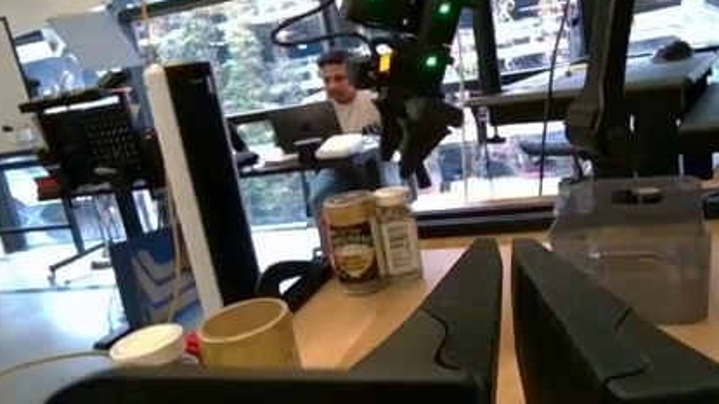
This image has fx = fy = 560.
to reach the white lid near 151,345 the gripper should move how much each direction in its frame
Use cm. Count right and down and forward as positive. [-19.4, +17.5, +20.0]
